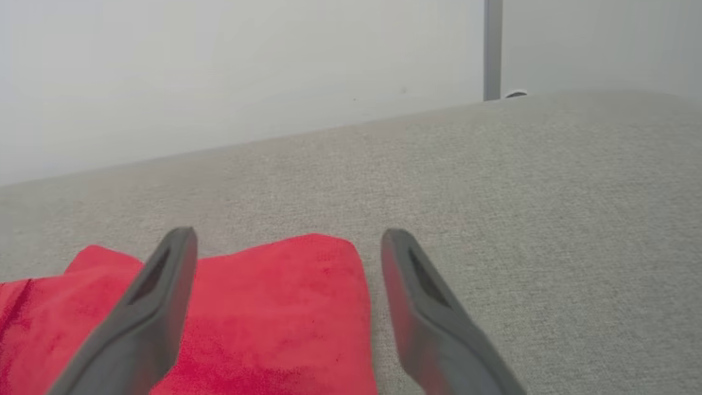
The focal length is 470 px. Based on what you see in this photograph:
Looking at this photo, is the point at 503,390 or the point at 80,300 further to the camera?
the point at 80,300

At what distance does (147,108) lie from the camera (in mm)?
609

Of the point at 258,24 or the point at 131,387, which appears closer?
the point at 131,387

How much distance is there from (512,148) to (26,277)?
370 millimetres

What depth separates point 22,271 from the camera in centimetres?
31.5

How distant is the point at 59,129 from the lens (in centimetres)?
61.5

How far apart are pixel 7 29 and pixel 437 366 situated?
2.257 ft

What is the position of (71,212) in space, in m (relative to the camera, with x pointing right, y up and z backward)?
(-0.240, -0.015, -0.374)

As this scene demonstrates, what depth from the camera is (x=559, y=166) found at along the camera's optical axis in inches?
13.55

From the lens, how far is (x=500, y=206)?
12.21 inches

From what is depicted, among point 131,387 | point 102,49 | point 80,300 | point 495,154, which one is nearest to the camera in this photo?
point 131,387

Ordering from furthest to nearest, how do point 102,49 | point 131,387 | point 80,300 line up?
1. point 102,49
2. point 80,300
3. point 131,387

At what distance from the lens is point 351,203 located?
330 mm

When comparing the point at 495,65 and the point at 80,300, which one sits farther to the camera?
the point at 495,65

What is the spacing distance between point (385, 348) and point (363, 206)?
113 mm

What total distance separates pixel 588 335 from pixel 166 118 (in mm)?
558

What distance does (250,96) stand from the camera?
611mm

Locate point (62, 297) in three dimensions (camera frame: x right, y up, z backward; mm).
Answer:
(-140, -50, -214)

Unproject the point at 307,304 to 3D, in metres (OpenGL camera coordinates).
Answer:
(-0.020, -0.048, -0.213)

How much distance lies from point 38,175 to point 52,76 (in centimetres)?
17.3

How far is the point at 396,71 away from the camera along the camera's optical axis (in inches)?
23.94

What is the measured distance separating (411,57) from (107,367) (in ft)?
1.902

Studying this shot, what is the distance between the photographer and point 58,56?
1.823 ft
